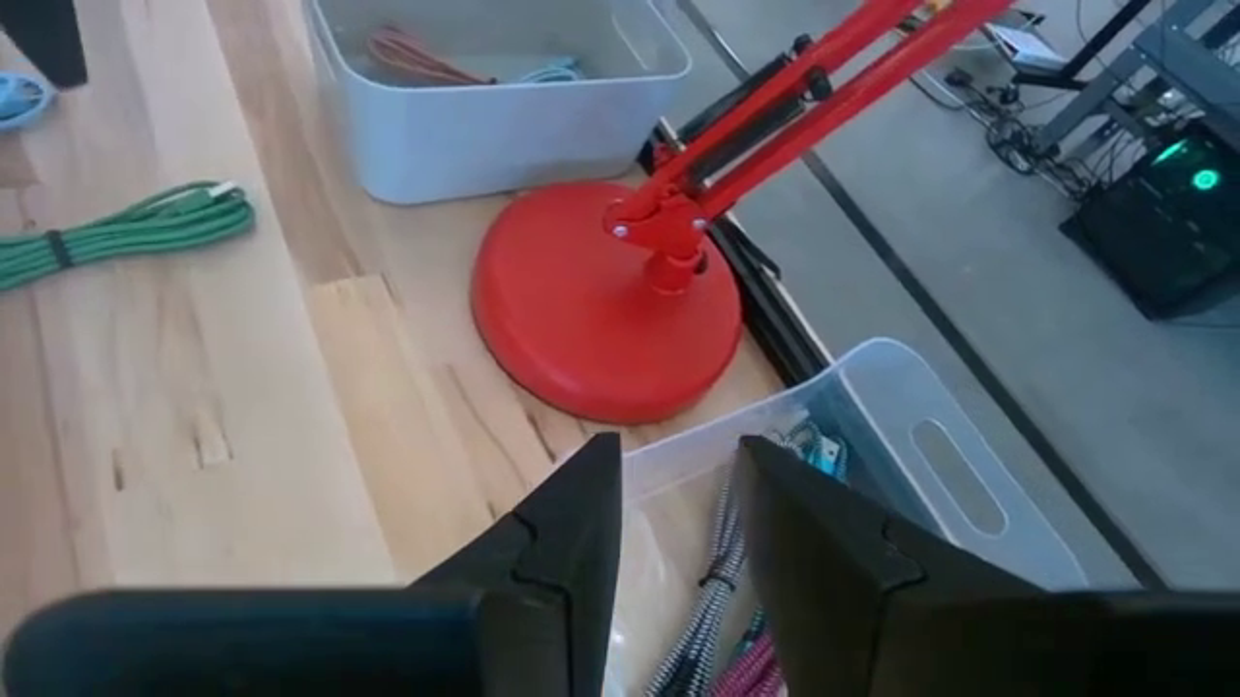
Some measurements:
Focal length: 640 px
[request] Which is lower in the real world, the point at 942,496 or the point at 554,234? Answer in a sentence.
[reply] Of the point at 942,496 and the point at 554,234, the point at 554,234 is lower.
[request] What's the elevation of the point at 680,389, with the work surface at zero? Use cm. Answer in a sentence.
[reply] Relative to the work surface, the height of the point at 680,389 is 2.3 centimeters.
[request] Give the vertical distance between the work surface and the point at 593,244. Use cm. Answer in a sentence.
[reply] Measured up from the work surface, the point at 593,244 is at 2.7 centimeters.
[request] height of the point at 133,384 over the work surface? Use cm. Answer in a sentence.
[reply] The point at 133,384 is 0.0 centimeters above the work surface.
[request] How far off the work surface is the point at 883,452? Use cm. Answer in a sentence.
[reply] Relative to the work surface, the height of the point at 883,452 is 3.8 centimeters.
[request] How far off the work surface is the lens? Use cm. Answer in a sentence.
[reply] The lens's height over the work surface is 27.4 centimeters.
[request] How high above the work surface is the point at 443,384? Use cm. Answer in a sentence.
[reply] The point at 443,384 is 0.0 centimeters above the work surface.
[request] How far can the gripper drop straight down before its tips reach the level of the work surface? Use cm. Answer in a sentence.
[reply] To bring its tips level with the work surface, the hand must descend 18.0 centimeters.
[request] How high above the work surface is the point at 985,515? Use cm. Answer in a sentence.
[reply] Relative to the work surface, the height of the point at 985,515 is 5.7 centimeters.
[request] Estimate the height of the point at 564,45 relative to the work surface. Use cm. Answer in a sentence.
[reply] The point at 564,45 is 2.0 centimeters above the work surface.
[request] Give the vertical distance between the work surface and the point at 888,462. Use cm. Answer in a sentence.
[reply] The point at 888,462 is 3.8 centimeters above the work surface.
